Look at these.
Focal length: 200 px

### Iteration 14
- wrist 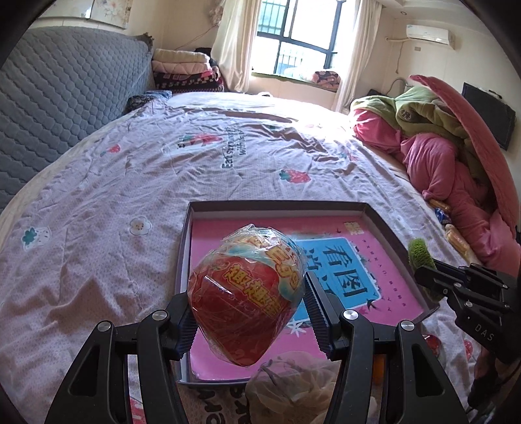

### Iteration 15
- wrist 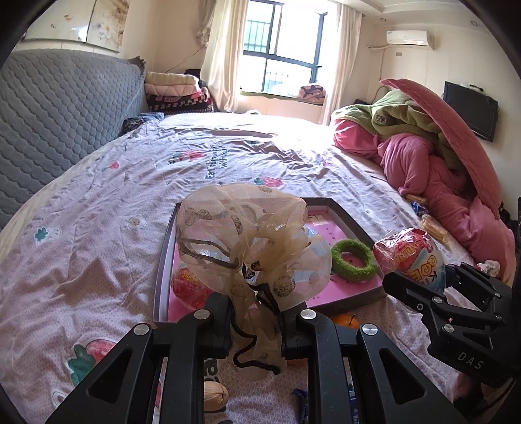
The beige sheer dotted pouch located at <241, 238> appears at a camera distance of 8.1 cm.
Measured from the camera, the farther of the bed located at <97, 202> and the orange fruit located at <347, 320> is the bed.
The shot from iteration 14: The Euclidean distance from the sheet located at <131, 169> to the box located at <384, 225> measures 48.3 cm.
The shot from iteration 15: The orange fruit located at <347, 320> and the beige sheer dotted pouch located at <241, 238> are 17.0 cm apart.
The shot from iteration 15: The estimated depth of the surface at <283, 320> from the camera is 7.7 cm.
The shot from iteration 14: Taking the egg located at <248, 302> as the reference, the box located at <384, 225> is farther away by 21.3 cm.
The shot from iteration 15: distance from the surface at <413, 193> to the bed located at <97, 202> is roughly 89.9 cm
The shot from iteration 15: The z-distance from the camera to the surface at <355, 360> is 6.0 cm.
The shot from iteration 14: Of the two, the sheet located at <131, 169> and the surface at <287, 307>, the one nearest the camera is the surface at <287, 307>.
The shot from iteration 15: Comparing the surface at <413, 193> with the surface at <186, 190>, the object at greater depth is the surface at <413, 193>.
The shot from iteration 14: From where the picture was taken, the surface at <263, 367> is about 11.3 cm away.
